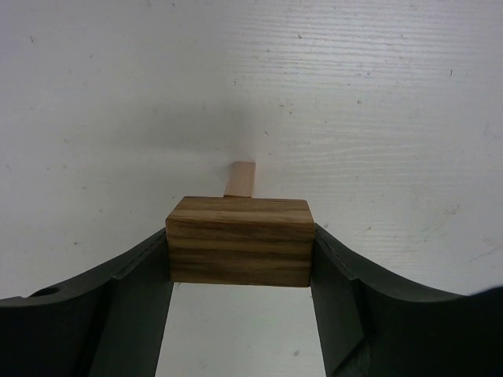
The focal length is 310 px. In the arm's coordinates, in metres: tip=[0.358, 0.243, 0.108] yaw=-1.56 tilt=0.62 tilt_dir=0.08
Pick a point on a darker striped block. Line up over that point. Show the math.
Darker striped block: pixel (240, 241)
Spot straight below the gripper: (242, 230)
Gap right in the picture ≈ 0.001 m
Gap up in the picture ≈ 0.005 m (measured parallel to the ground, though from here the point appears below the landing spot)
Picture right, in the arm's axes = (cos(yaw), sin(yaw)) = (cos(-1.56), sin(-1.56)) = (0.011, -1.000)
Picture up, in the arm's axes = (-sin(yaw), cos(yaw)) = (1.000, 0.011)
Move = gap right × picture right + gap up × picture up = 0.001 × (0.011, -1.000) + 0.005 × (1.000, 0.011) = (0.005, -0.001) m
New position = tip + move = (0.358, 0.243) + (0.005, -0.001) = (0.363, 0.242) m
Distance to move = √(0.005² + (-0.001)²) = 0.005 m
Lined up before the move (within 0.02 m)? 0.005 < 0.02, so yes
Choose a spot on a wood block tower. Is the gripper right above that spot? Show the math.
Wood block tower: pixel (240, 179)
Spot straight below the gripper: (242, 230)
Gap right in the picture ≈ -0.005 m
Gap up in the picture ≈ 0.013 m
Picture right, in the arm's axes = (cos(yaw), sin(yaw)) = (cos(-1.56), sin(-1.56)) = (0.011, -1.000)
Picture up, in the arm's axes = (-sin(yaw), cos(yaw)) = (1.000, 0.011)
Move = gap right × picture right + gap up × picture up = -0.005 × (0.011, -1.000) + 0.013 × (1.000, 0.011) = (0.013, 0.005) m
New position = tip + move = (0.358, 0.243) + (0.013, 0.005) = (0.371, 0.248) m
Distance to move = √(0.013² + 0.005²) = 0.014 m
Lined up (within 0.02 m)? 0.014 < 0.02, so yes
